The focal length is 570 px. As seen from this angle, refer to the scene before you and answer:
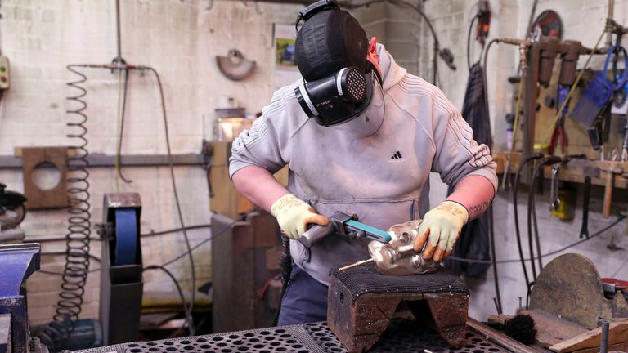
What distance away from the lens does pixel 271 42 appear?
14.5ft

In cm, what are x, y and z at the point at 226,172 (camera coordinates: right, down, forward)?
(-59, -2, 388)

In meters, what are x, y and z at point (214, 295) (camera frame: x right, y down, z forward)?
(-0.69, 0.83, 3.97)

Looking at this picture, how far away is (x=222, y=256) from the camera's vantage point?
3.77m

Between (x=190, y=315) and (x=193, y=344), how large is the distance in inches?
104

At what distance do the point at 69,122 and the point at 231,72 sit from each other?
122 centimetres

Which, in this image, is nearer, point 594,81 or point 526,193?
point 594,81

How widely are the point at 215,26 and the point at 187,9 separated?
0.23 metres

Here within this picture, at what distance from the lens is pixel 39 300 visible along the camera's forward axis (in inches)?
159

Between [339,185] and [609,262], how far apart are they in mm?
2072

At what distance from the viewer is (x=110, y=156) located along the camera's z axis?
13.4 ft

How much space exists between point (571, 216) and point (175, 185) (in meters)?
2.73

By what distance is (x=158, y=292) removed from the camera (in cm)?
429

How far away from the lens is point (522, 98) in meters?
3.19

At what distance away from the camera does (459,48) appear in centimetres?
397

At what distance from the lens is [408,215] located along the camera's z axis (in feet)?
5.66

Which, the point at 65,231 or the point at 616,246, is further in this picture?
the point at 65,231

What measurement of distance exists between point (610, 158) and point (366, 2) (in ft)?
6.83

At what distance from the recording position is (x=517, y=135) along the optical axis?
3562mm

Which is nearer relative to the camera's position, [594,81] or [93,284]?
[594,81]
